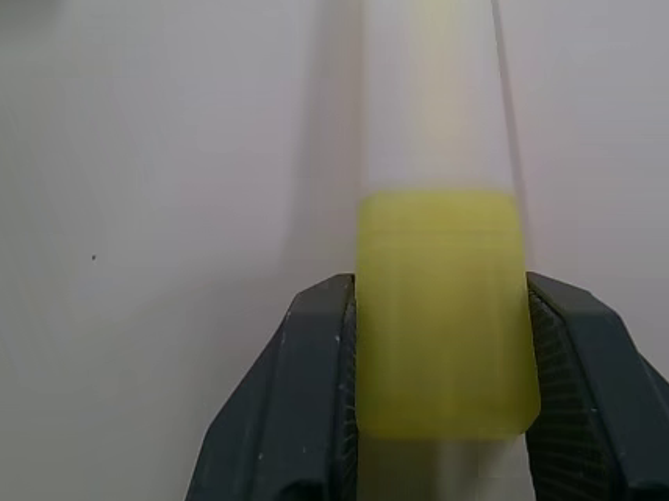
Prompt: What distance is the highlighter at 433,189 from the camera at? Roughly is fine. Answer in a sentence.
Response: The depth of the highlighter at 433,189 is 9 cm.

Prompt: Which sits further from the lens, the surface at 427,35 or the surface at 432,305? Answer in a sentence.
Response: Comparing how far the surface at 432,305 and the surface at 427,35 are from the camera, the farther is the surface at 427,35.

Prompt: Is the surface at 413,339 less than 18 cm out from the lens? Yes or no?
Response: yes

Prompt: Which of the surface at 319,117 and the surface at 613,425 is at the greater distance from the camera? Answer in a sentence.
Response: Of the surface at 319,117 and the surface at 613,425, the one sitting further away is the surface at 319,117.

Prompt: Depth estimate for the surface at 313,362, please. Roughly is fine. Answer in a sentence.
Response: The z-distance from the camera to the surface at 313,362 is 7 cm.

